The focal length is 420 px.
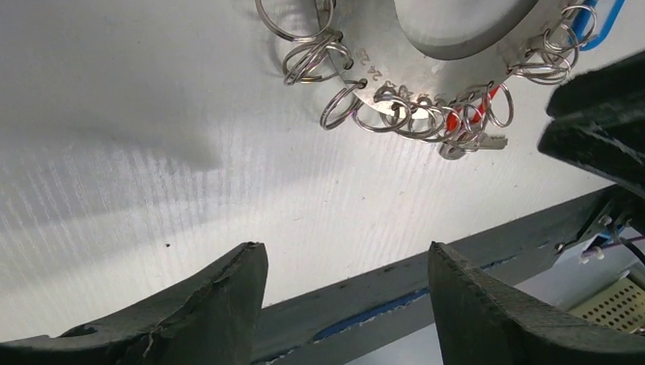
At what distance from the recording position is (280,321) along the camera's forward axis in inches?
9.70

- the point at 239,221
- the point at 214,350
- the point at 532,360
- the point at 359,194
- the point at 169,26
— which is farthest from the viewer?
the point at 359,194

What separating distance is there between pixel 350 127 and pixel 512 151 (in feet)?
0.432

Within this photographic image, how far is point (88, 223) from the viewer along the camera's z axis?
145 mm

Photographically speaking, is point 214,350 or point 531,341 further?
point 214,350

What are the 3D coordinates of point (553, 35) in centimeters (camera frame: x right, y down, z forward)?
(11.2, -7.1, 19.7)

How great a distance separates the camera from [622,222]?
447mm

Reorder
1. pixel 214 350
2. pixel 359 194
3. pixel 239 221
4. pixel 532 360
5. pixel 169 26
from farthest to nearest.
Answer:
pixel 359 194 > pixel 239 221 > pixel 169 26 > pixel 214 350 > pixel 532 360

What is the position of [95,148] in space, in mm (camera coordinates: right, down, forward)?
(-68, -10, 130)

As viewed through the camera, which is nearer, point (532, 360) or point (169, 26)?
point (532, 360)

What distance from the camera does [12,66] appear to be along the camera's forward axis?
10.8 centimetres

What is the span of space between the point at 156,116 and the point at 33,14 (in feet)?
0.128

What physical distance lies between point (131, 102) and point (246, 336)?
0.250 ft

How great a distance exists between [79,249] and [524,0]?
201 millimetres

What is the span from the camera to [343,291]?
26.1 cm

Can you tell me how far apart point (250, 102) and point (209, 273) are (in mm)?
63

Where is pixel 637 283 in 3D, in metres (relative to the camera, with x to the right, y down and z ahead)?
(0.584, 0.186, 0.725)

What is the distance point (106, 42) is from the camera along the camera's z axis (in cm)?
11.4

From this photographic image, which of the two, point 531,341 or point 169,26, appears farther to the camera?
point 169,26

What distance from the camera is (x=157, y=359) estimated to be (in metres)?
0.068

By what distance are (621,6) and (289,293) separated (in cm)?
22.9

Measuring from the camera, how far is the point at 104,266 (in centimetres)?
15.9

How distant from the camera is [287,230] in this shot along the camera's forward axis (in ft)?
0.648
